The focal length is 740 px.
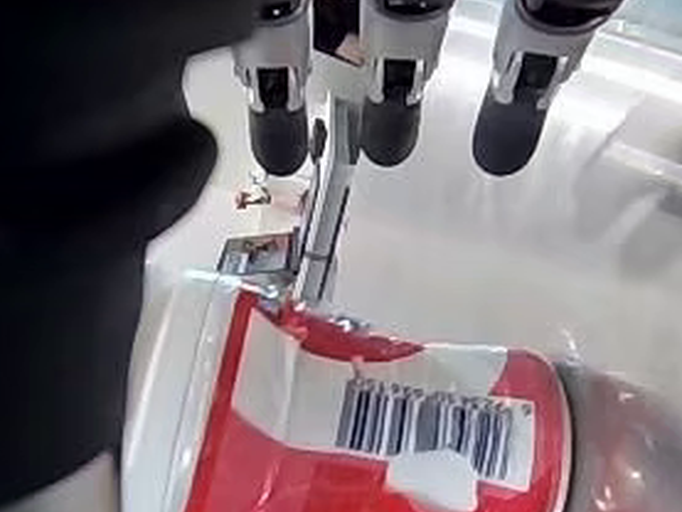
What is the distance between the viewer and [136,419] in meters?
0.145

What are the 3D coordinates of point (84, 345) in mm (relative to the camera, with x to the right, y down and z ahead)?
(-21, 7, 59)

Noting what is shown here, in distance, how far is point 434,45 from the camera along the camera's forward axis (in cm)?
16.5

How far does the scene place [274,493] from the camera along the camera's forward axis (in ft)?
0.495

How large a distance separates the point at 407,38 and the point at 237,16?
101 mm

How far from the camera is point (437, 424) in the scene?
16.4cm

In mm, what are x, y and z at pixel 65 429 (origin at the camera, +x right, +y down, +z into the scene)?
(-24, 15, 61)

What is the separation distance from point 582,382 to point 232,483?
89 mm

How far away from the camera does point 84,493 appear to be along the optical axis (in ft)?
0.213

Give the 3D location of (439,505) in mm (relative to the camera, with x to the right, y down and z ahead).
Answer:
(21, 54, 160)

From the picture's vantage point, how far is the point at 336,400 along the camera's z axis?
16.0 centimetres

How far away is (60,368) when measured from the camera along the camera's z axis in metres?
0.059

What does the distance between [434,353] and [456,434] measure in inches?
0.84

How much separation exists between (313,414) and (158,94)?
4.33 inches

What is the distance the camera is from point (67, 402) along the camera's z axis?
0.198ft

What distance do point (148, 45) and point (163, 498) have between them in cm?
11.3

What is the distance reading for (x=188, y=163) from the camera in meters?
0.061
